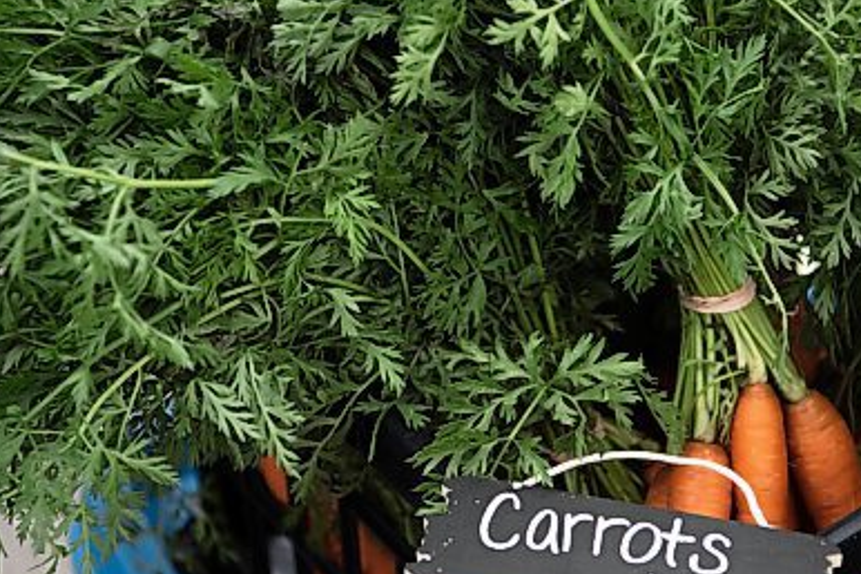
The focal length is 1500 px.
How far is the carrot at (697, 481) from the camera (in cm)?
76.8
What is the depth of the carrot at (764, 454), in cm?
78.0
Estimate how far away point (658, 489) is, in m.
0.798
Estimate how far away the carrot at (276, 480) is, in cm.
98.2
